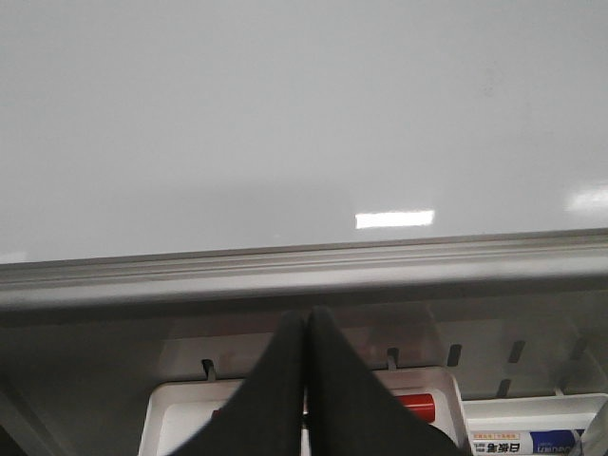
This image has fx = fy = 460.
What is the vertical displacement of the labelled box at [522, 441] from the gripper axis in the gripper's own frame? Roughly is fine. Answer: down 180 millimeters
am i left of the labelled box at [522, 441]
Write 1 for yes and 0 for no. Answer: 1
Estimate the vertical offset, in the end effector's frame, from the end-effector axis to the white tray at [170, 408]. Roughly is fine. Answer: down 156 millimeters
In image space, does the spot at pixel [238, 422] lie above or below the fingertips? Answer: below
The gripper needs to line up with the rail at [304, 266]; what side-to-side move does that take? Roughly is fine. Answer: left 1 millimeter
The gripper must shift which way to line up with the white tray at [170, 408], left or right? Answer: left
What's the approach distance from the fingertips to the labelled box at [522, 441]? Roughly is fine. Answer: about 141 millimeters
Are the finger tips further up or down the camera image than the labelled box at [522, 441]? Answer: up
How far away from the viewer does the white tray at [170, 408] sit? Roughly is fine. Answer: about 309 millimeters
